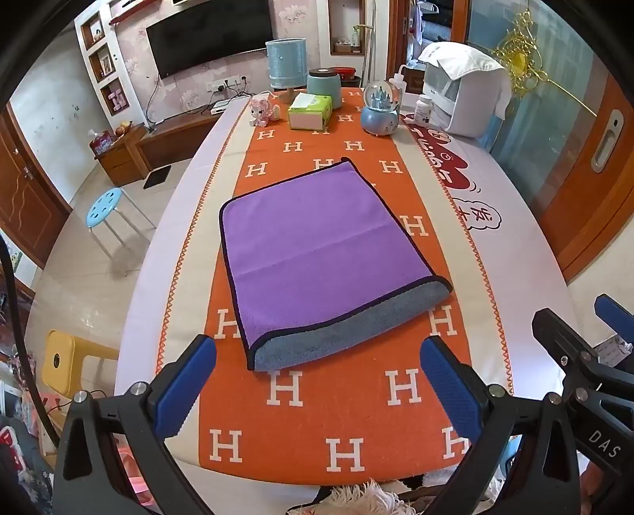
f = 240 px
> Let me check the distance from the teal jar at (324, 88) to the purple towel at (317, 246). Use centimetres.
My estimate is 54.3 cm.
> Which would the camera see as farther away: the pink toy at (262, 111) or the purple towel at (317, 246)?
The pink toy is deeper.
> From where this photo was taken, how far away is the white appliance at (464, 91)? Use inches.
I'd say 17.1 in.
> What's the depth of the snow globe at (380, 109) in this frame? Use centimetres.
It's roughly 50.5 cm from the lens.
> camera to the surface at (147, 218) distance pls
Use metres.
I'd estimate 1.457 m.
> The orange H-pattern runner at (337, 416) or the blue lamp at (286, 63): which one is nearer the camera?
Going with the orange H-pattern runner.
